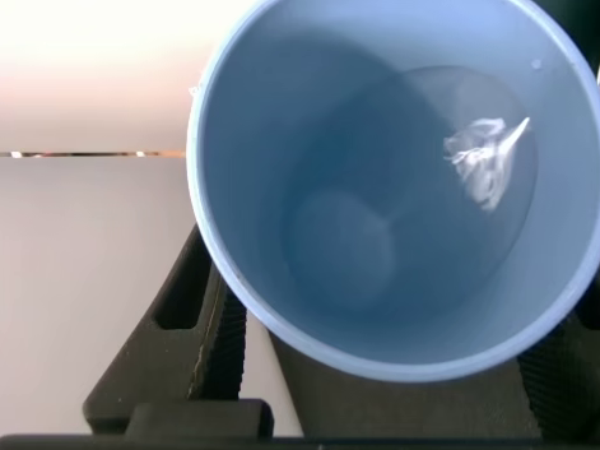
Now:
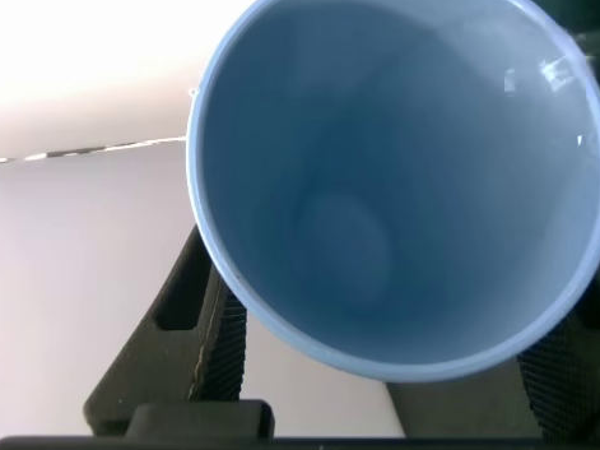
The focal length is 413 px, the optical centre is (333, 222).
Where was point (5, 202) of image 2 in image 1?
out of view
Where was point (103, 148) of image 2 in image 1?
out of view
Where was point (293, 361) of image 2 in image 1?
hidden
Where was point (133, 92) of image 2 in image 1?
[23, 90]
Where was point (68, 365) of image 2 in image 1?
out of view
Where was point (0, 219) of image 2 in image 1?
out of view
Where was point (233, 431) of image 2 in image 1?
on the gripper
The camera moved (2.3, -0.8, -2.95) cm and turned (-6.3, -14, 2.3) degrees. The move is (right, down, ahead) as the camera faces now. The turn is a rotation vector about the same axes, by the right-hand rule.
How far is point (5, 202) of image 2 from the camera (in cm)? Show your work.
Same point in image 1: out of view, so can't triangulate
Estimated depth ≈ 39.3 cm
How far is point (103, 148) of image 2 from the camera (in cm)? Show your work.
Same point in image 1: out of view, so can't triangulate
Estimated depth ≈ 41.9 cm
